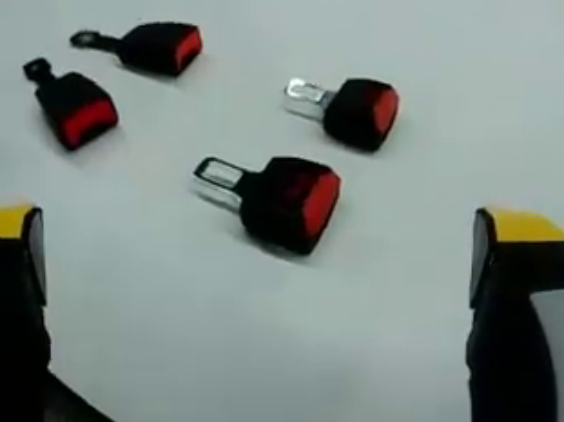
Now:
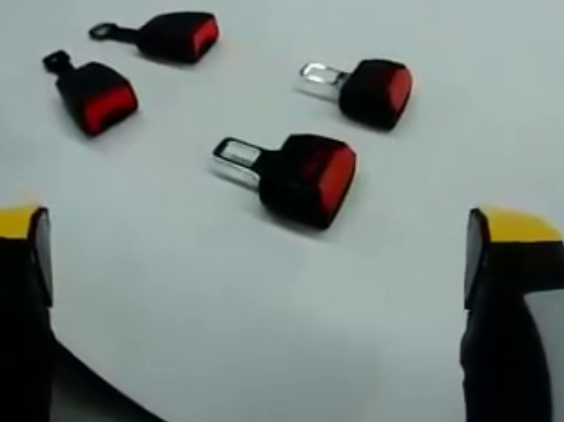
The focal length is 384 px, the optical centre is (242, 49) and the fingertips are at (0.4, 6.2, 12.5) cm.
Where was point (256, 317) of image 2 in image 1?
[238, 341]
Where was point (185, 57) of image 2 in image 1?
[167, 69]
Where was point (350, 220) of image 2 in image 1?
[334, 244]
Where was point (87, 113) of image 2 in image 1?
[66, 126]
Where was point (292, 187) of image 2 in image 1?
[275, 211]
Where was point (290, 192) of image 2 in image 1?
[272, 216]
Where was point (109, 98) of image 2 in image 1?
[89, 111]
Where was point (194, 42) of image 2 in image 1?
[177, 55]
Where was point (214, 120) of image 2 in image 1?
[196, 137]
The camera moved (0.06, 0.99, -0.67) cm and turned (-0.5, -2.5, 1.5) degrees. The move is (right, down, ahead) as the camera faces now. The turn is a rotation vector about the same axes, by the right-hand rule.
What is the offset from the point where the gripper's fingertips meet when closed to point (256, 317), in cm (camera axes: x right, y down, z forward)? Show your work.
Same point in image 1: (238, 341)
Lens distortion: too large to triangulate
Depth by eye: about 16.0 cm
Right of the camera: about 0.7 cm
Down from the camera: about 13.6 cm
From the fingertips = (right, down, depth) - fingertips = (0.7, 13.6, 16.0) - (0.4, 6.2, 12.5) = (0.3, 7.4, 3.5) cm
Between the fingers? no
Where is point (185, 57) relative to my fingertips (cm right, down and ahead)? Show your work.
Same point in image 1: (167, 69)
Lens distortion: too large to triangulate
Depth by eye: about 36.0 cm
Right of the camera = (x - centre x) * depth / focal length = (185 - 242) * 36.0 / 384 = -5.3 cm
Down from the camera = (y - centre y) * depth / focal length = (57 - 49) * 36.0 / 384 = 0.8 cm
From the fingertips = (right, down, depth) - fingertips = (-5.3, 0.8, 36.0) - (0.4, 6.2, 12.5) = (-5.7, -5.4, 23.5) cm
Between the fingers? no
